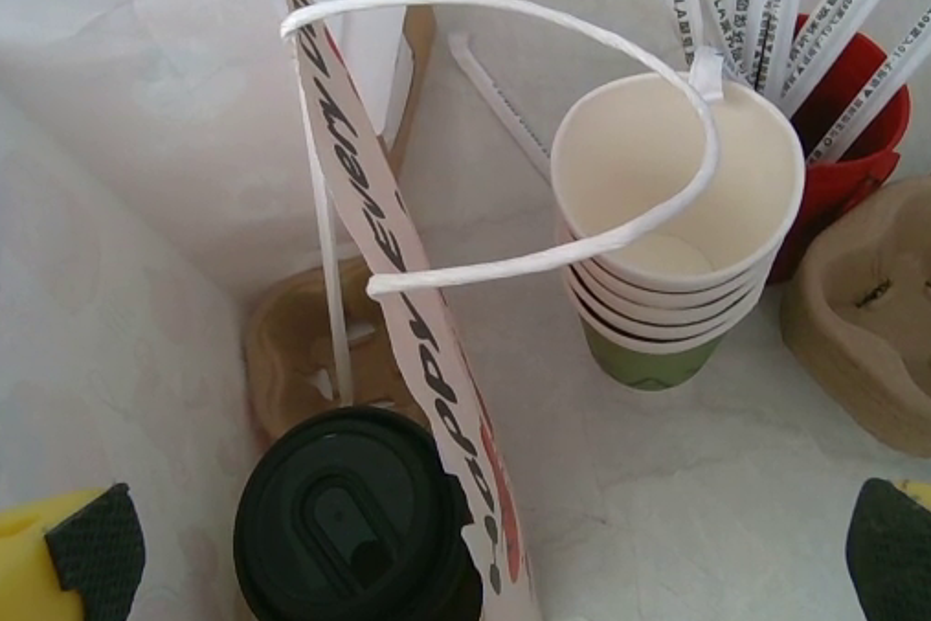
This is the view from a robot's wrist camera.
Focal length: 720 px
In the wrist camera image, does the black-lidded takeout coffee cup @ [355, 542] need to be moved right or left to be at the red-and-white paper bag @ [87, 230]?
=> Left.
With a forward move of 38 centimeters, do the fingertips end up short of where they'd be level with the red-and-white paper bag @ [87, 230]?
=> No.
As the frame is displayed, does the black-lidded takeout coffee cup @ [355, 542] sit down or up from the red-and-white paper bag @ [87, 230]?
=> Down.
